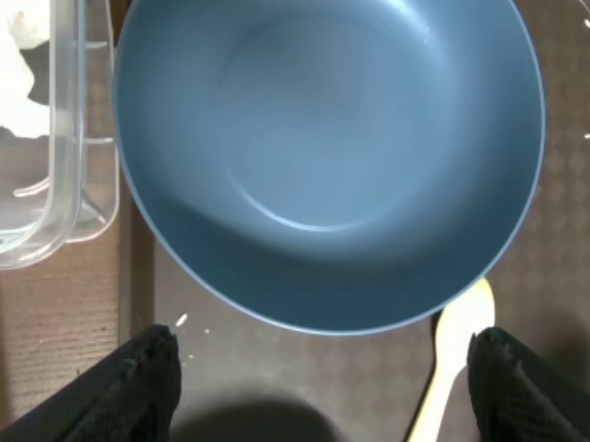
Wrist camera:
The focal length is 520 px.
In the picture from the camera on the wrist, what's the up/down difference between the brown tray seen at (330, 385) and the gripper's direction line? -> 14.6 centimetres down
Tool tip moves 5.3 centimetres along its heading. Still short of the brown tray afterwards? (yes/no) -> Yes
what's the side-to-side gap from the fingers to the brown tray -> 0.4 centimetres right
